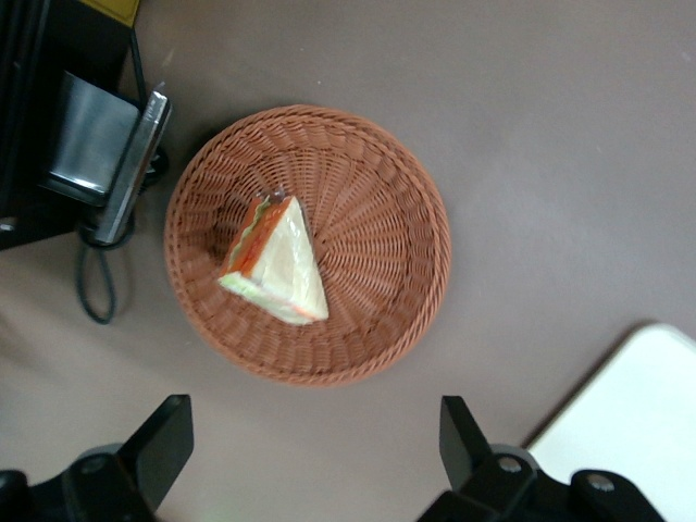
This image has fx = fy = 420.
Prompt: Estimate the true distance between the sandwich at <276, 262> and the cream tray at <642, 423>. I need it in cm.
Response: I'd say 48.8 centimeters.

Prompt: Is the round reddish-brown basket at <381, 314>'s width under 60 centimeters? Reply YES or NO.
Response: YES

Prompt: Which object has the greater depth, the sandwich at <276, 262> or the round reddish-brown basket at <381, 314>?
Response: The round reddish-brown basket sits farther back.

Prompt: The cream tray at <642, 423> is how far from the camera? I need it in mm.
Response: The camera is 517 millimeters from the cream tray at <642, 423>.

